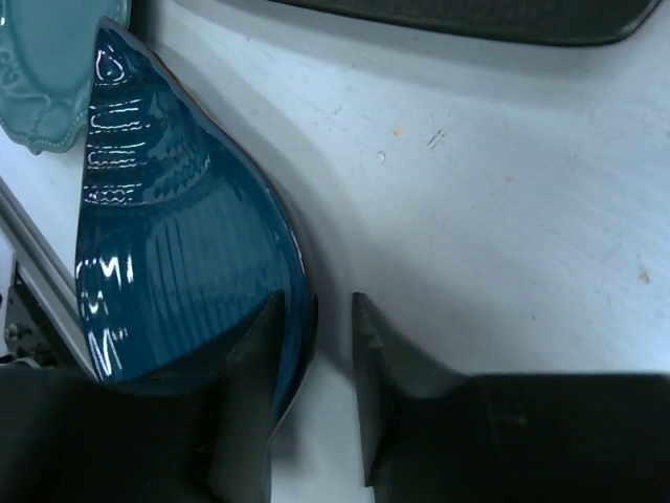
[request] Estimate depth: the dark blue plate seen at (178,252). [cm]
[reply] 17.5 centimeters
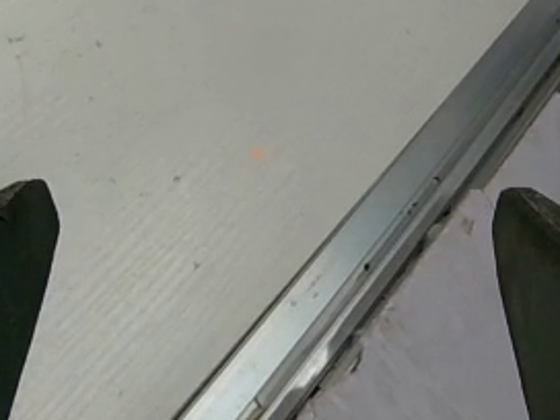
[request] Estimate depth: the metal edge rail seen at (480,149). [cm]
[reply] 43.4 centimeters
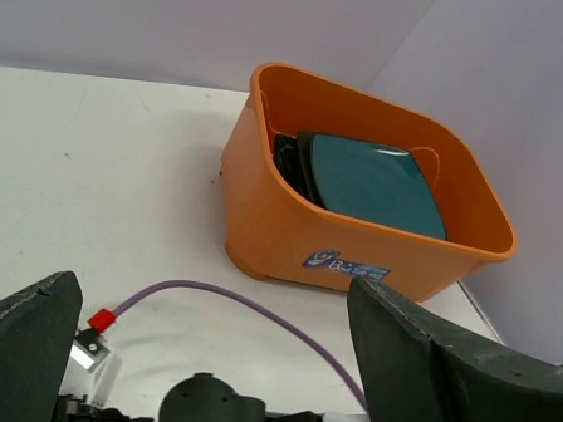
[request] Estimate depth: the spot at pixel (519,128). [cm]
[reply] 84.3 centimeters
